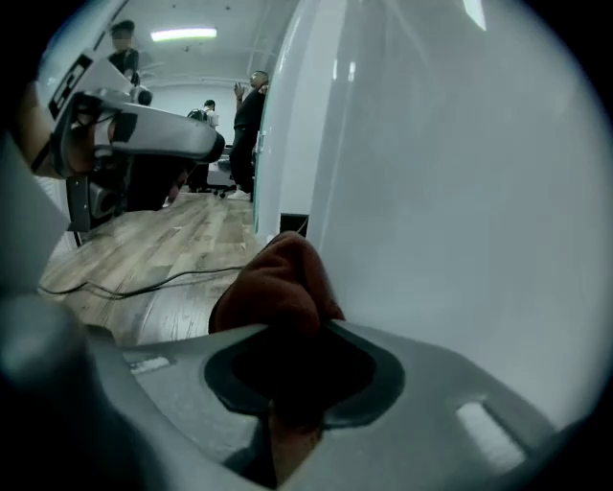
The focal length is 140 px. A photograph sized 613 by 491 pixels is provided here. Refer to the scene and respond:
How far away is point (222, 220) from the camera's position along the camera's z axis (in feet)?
2.337

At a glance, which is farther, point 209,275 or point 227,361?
point 209,275

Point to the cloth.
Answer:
(279, 282)

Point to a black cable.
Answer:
(129, 292)

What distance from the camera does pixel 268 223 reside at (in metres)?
0.542

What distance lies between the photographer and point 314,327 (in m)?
0.088

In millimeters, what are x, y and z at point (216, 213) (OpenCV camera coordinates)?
(-575, -216, 825)

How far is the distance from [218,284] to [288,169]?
41.1 centimetres

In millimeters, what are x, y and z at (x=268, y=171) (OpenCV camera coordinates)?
(-136, -269, 469)

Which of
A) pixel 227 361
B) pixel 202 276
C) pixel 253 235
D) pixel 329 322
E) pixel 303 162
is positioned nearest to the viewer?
pixel 227 361

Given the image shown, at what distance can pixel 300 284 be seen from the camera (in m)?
0.103

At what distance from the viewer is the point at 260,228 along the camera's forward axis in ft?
1.821

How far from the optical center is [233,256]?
401 mm

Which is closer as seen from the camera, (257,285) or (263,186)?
(257,285)

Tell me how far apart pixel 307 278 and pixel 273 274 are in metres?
0.025

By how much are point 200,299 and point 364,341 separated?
0.291 meters

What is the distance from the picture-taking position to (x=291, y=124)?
39.9 cm

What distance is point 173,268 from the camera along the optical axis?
11.62 inches

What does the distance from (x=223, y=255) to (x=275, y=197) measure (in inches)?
10.54
